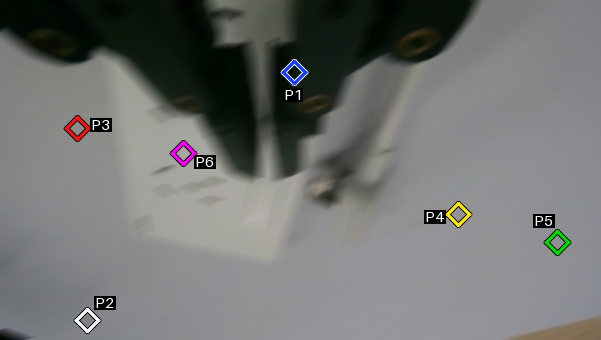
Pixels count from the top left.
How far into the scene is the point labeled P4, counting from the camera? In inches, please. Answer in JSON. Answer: {"estimate_in": 7}
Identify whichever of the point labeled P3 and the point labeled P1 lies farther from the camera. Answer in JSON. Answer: {"estimate": "point labeled P3"}
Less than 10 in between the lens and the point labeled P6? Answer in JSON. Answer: {"estimate": true}
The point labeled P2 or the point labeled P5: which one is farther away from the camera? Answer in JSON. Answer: {"estimate": "point labeled P2"}
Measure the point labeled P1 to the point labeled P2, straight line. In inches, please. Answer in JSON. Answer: {"estimate_in": 14}
